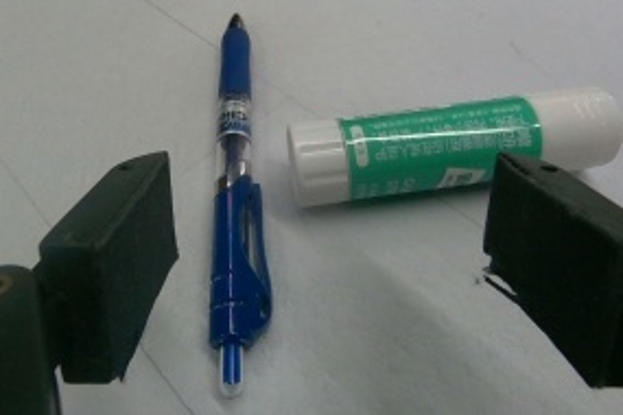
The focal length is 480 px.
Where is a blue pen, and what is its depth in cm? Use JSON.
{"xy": [241, 291], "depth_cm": 12.3}
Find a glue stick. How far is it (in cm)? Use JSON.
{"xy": [383, 153], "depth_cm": 13.4}
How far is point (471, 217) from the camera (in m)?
0.145
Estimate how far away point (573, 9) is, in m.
0.212
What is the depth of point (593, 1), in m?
0.217
